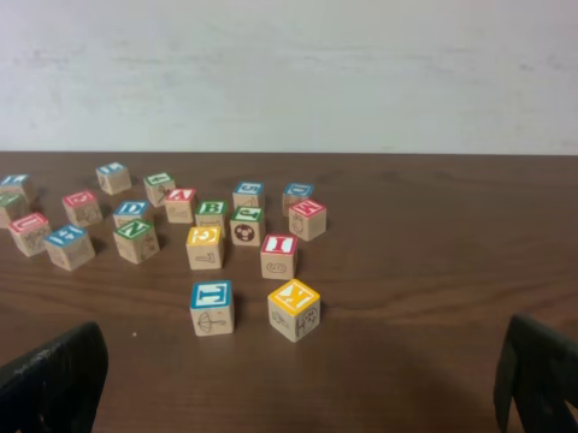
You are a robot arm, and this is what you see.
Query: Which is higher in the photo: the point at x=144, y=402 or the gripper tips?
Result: the gripper tips
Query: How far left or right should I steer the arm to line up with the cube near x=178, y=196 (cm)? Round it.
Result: left by 14
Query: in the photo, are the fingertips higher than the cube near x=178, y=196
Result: no
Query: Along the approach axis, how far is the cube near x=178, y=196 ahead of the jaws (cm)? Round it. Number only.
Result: 34
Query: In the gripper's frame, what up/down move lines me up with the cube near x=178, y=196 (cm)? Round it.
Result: down by 9
